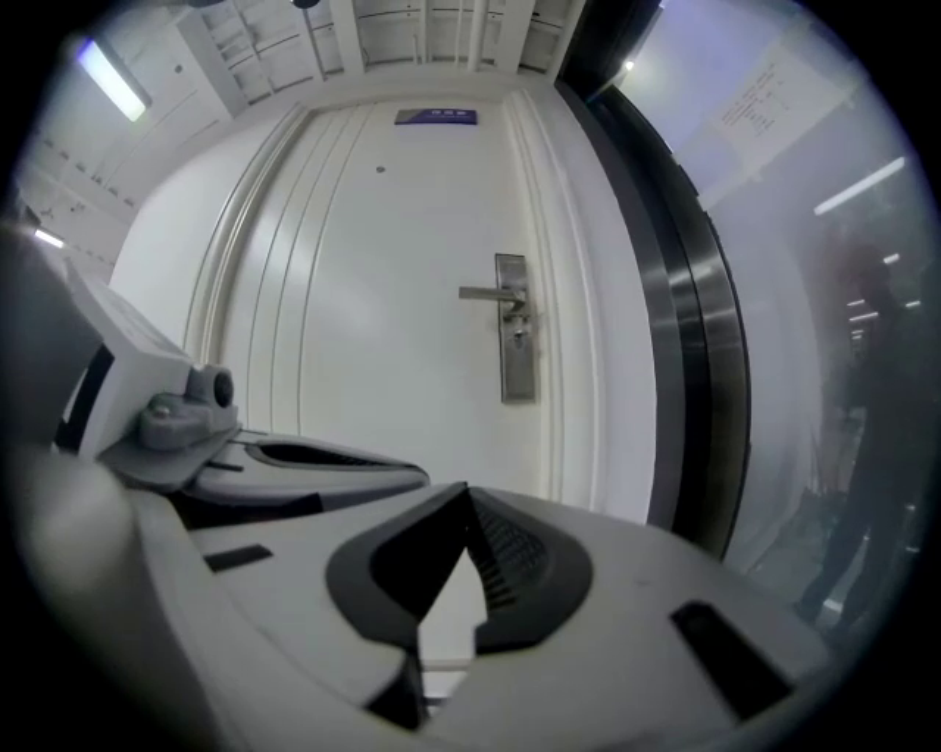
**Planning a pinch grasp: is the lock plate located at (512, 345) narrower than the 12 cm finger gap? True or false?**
true

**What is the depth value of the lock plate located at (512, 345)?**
approx. 439 mm

